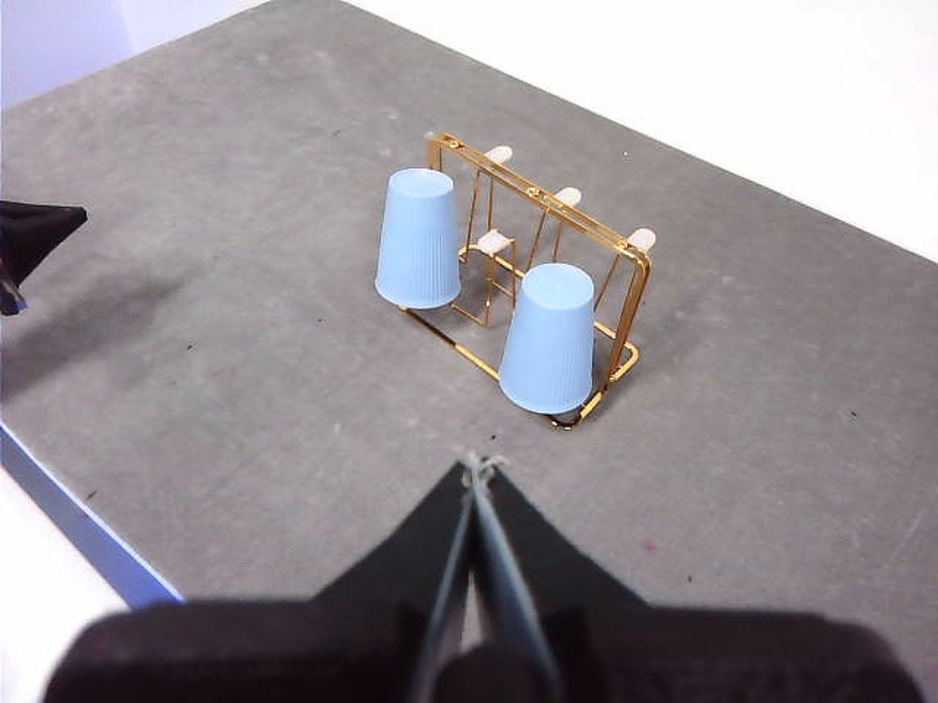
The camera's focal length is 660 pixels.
[request] What's the as-the-crow-flies distance from the thin blue strip at (151, 585) to the ribbed light-blue plastic cup at (418, 257)? Report lengths in m. Leave out the unit.
[reply] 0.320
[request] Give me the longest visible dimension of the ribbed light-blue plastic cup at (418, 257). Report lengths in m. Leave out the unit.
[reply] 0.119
[request] Tell me the distance from the camera to the ribbed light-blue plastic cup at (418, 257). Report lengths in m. Leave out the unit.
[reply] 0.545
[request] the ribbed light-blue plastic cup at (418, 257) how wide
Report lengths in m. Leave out the unit.
[reply] 0.062
